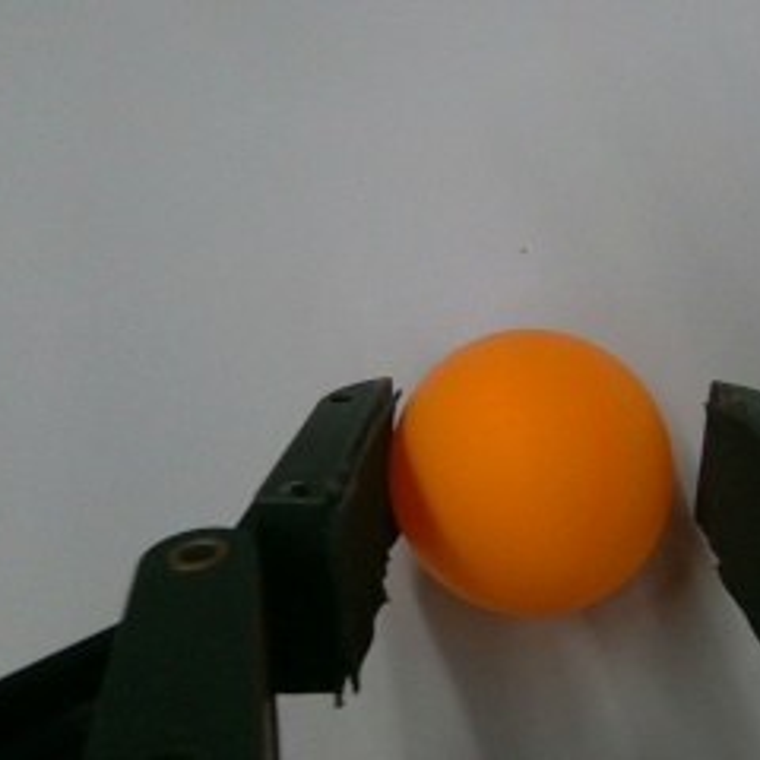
### Estimate the distance between the camera and the orange ball located at 530,467. Round it. Don't use digits.
three inches

### In this image, is the orange ball located at 530,467 narrower than 3 inches? Answer yes or no.
yes

